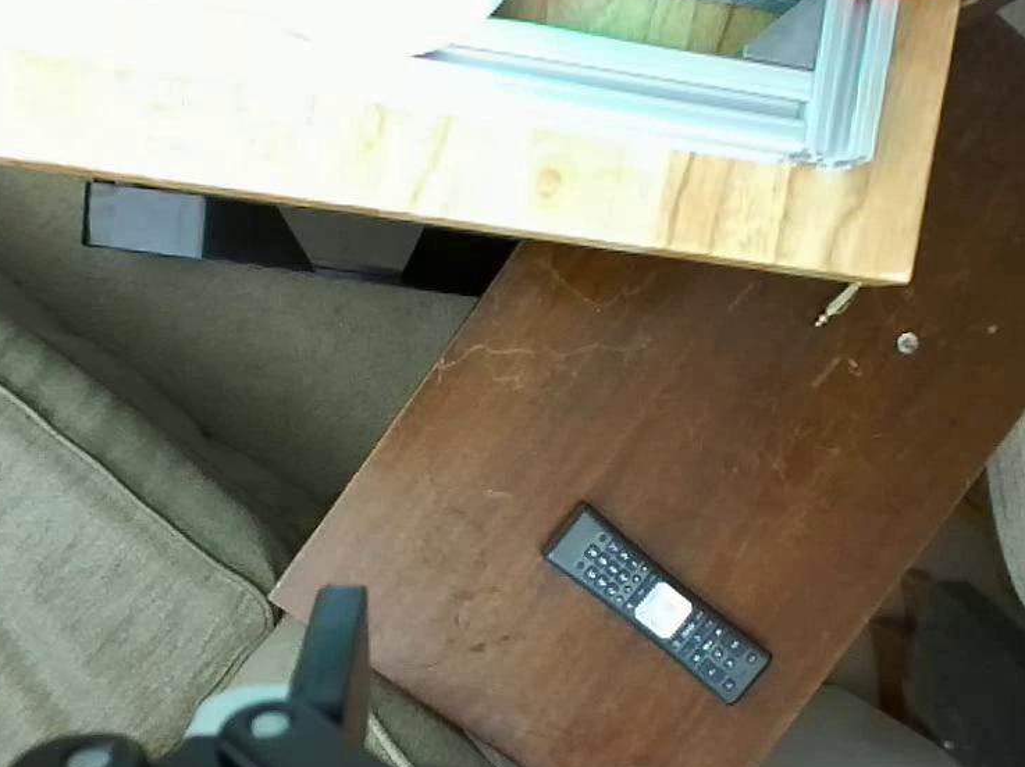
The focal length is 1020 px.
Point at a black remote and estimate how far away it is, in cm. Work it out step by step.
Position in the image: (593, 550)
Opposite edges: (563, 529), (753, 681)
Span in the image = √((753 - 563)² + (681 - 529)²) = 243 px
Actual span ≈ 18.6 cm
Depth = focal length × actual span / span in the image = 1020 × 18.6 / 243 = 78.1 cm
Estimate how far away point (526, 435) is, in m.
0.743
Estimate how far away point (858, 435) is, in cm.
76.8
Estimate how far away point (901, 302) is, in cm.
75.6
